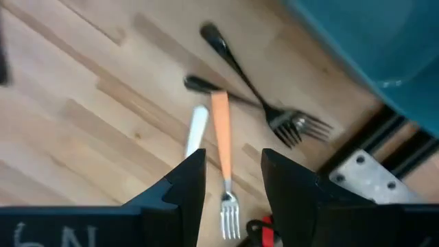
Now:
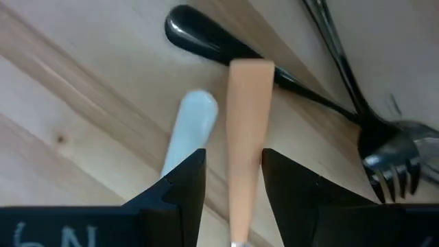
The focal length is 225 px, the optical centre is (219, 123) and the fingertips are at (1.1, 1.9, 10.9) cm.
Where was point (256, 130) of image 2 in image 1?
[225, 122]
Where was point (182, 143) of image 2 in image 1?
[195, 131]
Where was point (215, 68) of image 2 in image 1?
[205, 95]
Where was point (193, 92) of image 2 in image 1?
[198, 107]
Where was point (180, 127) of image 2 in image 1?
[194, 124]
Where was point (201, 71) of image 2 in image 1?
[200, 98]
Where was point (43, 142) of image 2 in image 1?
[129, 138]
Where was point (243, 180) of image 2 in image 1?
[226, 148]
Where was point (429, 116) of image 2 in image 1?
[294, 103]
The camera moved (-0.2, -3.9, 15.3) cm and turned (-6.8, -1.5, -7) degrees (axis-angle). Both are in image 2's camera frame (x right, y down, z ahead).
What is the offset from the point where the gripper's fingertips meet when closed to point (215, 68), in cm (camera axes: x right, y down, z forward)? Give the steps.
Match in image 1: (205, 95)
Lens distortion: small
With the camera's turn undone = (205, 95) rotated by (6.8, 1.5, 7) degrees = (216, 66)
Disparity in y = 66 - 68 = -2 px, too small to triangulate
Estimated depth: about 10.5 cm
Right of the camera = (x - centre x) * depth / focal length = (215 - 219) * 10.5 / 225 = -0.2 cm
Down from the camera = (y - centre y) * depth / focal length = (68 - 123) * 10.5 / 225 = -2.6 cm
Offset = (right, down, depth) - fingertips = (-0.2, -2.6, 10.5) - (1.1, 1.9, 10.9) = (-1.3, -4.5, -0.4) cm
Would closing now pinch that exact spot? no
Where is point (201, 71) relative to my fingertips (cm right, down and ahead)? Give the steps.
Match in image 1: (200, 98)
Lens distortion: small, but the parallax is too slight for a reliable depth
Estimated depth: about 10.6 cm
Right of the camera = (x - centre x) * depth / focal length = (201 - 219) * 10.6 / 225 = -0.8 cm
Down from the camera = (y - centre y) * depth / focal length = (71 - 123) * 10.6 / 225 = -2.4 cm
Offset = (right, down, depth) - fingertips = (-0.8, -2.4, 10.6) - (1.1, 1.9, 10.9) = (-1.9, -4.3, -0.3) cm
Would closing now pinch that exact spot? no
